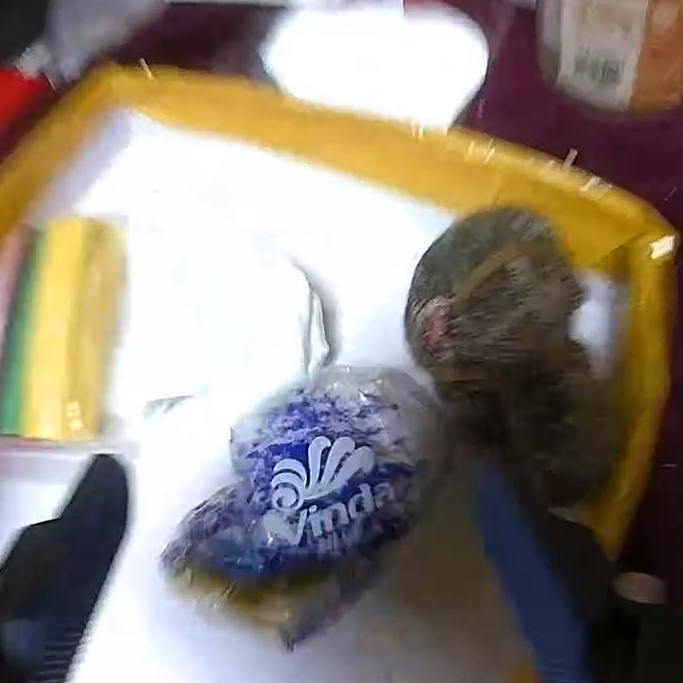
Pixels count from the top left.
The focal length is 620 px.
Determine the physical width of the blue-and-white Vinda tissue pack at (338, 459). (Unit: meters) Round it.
0.05 meters
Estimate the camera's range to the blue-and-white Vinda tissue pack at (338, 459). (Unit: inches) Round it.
6 inches
